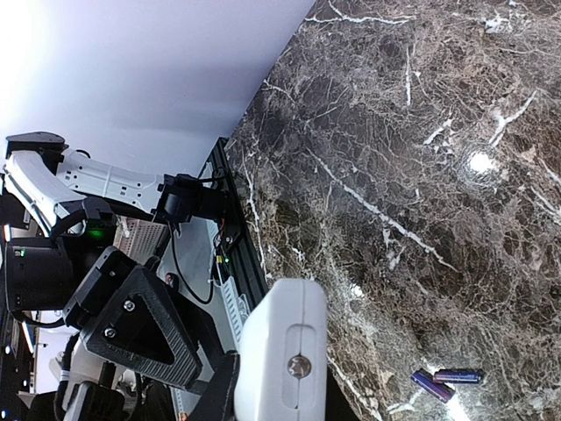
the spot at (428, 392) to the table at (386, 307) straight line (mm): 98
the spot at (141, 155) to the spot at (370, 158) straight line (mm): 581
the spot at (520, 318) to the spot at (192, 196) straight line (mm): 510
the spot at (486, 182) to the spot at (275, 317) straight line (mm): 244
the spot at (275, 317) distance to camera (mm): 66
the table at (386, 307) vs the spot at (141, 155) farther: spot at (141, 155)
distance camera to the spot at (520, 318) (mm): 169
farther target (the spot at (370, 158), the spot at (486, 182)): spot at (370, 158)
